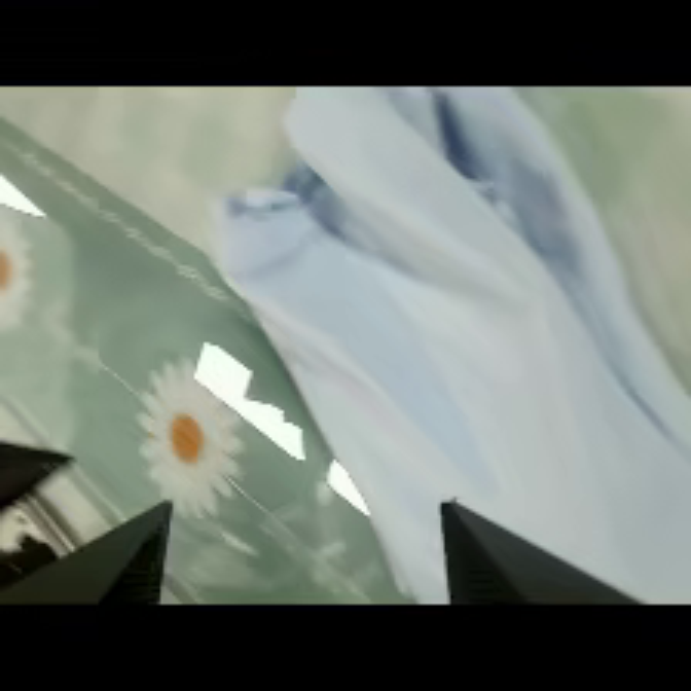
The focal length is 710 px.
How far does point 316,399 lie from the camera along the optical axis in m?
0.41

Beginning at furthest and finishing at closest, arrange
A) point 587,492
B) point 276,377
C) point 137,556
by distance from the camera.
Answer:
1. point 276,377
2. point 587,492
3. point 137,556

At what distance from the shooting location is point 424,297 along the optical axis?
0.35 metres

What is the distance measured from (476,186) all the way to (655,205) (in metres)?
0.08

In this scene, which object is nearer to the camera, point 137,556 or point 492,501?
point 137,556

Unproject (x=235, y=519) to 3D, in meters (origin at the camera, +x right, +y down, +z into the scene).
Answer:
(-0.045, 0.096, 0.498)

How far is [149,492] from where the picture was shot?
21.96 inches

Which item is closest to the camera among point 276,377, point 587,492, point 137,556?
point 137,556

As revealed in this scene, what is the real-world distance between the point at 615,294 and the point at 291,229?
0.18 m

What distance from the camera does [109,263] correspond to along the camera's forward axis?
543 mm

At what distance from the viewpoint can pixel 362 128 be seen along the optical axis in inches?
13.56

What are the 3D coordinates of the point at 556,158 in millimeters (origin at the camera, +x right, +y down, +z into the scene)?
(103, -91, 285)

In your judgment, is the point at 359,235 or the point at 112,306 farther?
the point at 112,306

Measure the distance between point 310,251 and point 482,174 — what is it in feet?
0.36

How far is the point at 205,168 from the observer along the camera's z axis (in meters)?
0.44

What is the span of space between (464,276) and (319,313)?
9.1 cm

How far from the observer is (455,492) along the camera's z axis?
36.0cm

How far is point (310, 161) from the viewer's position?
0.36 meters

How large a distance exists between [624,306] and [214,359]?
272 mm

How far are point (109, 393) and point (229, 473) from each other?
0.14 m

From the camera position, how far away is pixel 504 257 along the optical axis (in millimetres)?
310

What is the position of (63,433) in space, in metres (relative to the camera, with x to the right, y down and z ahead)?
(-0.210, 0.044, 0.628)

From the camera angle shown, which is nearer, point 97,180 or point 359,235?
point 359,235
